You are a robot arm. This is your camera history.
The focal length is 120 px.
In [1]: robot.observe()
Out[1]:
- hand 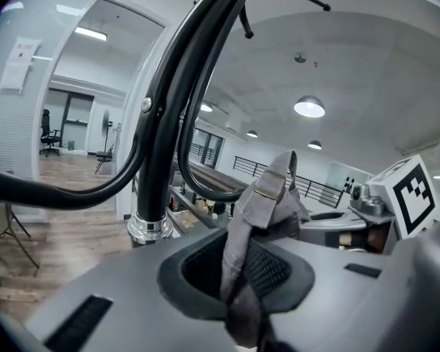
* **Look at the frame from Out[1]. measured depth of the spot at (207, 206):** 678 centimeters
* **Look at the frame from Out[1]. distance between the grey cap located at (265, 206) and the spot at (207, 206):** 695 centimeters
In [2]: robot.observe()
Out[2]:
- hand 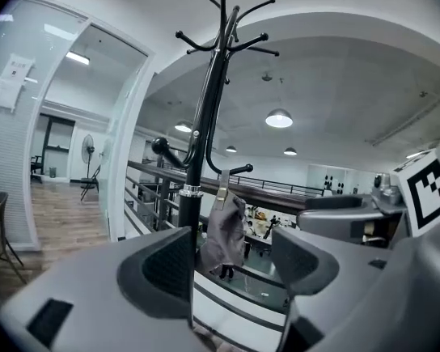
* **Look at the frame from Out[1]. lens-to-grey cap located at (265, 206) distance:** 8 centimeters
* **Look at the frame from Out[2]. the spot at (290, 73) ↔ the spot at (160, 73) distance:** 244 centimeters
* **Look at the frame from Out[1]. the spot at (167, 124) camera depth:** 10 centimeters
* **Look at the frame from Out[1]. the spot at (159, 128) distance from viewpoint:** 9 centimeters
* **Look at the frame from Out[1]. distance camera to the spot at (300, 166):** 514 centimeters
